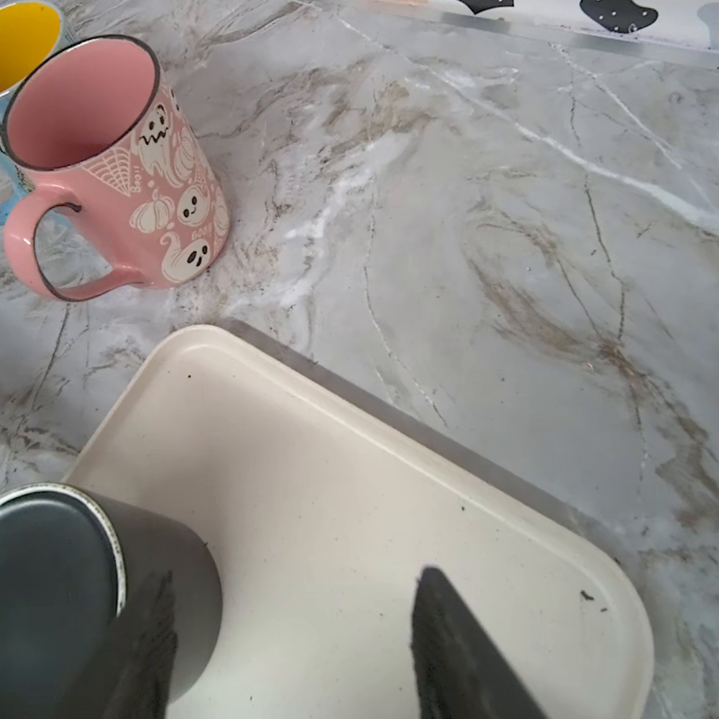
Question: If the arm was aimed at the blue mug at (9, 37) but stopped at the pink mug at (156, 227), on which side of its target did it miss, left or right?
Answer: Right

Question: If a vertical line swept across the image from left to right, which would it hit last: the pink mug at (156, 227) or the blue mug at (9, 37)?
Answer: The pink mug

